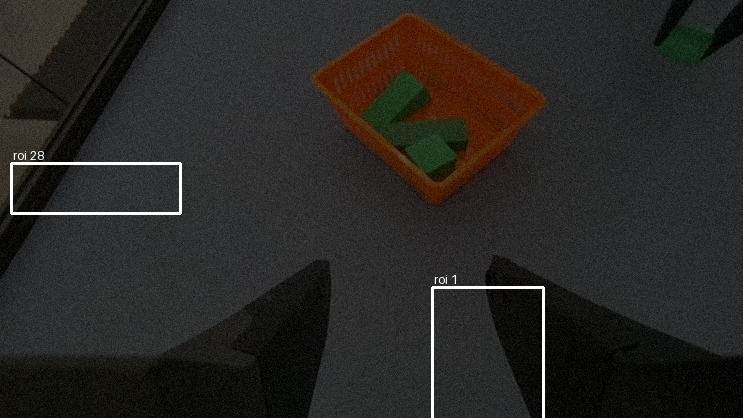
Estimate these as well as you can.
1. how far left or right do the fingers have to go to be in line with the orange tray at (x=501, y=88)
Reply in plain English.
Compared with the fingertips, the orange tray at (x=501, y=88) sits off to the side by 8.8 centimeters right.
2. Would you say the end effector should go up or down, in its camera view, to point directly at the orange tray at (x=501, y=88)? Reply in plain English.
Going by the hand-eye camera, the hand must shift toward the orange tray at (x=501, y=88) up.
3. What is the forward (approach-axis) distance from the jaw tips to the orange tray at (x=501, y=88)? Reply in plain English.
To be level with the orange tray at (x=501, y=88), the gripper must still advance 21.3 centimeters.
